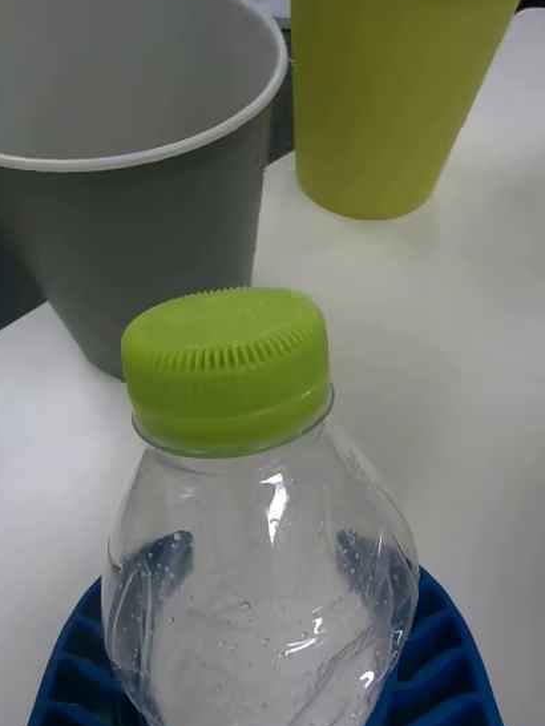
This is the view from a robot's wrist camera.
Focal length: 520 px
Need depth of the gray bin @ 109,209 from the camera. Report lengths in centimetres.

26.0 cm.

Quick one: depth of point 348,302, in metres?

0.497 m.

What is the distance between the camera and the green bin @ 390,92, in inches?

17.2 in.

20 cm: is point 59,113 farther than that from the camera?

Yes.

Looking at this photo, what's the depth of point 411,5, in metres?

0.375 m.

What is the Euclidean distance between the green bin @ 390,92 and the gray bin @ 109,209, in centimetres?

28.9 cm.

